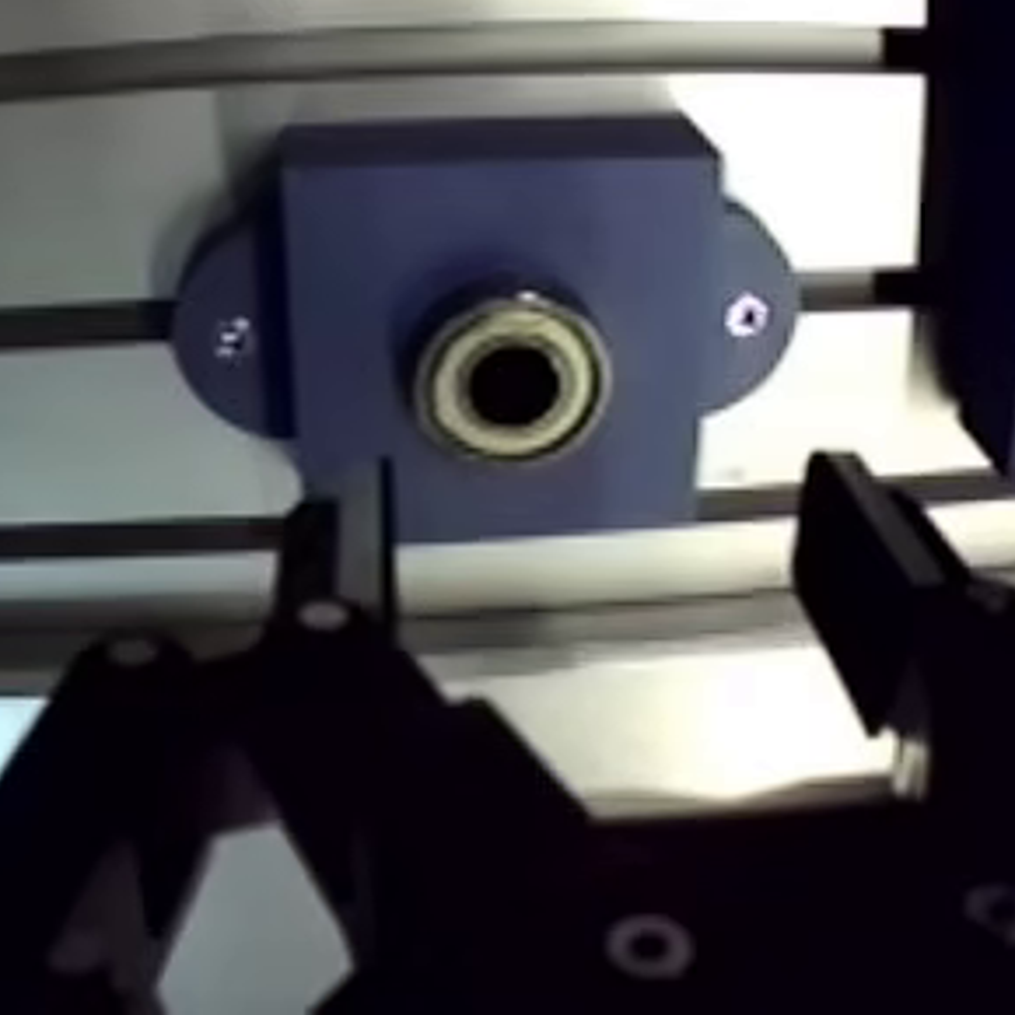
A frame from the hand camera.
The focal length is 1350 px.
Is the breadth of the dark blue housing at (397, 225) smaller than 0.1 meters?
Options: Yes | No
Yes
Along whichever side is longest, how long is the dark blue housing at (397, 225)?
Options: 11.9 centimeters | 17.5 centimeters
11.9 centimeters
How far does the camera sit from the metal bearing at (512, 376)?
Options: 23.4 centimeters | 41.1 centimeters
23.4 centimeters
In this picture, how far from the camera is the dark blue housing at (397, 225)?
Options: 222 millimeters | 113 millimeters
222 millimeters
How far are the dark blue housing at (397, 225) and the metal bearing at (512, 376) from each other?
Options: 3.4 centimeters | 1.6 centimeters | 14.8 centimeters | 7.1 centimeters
3.4 centimeters
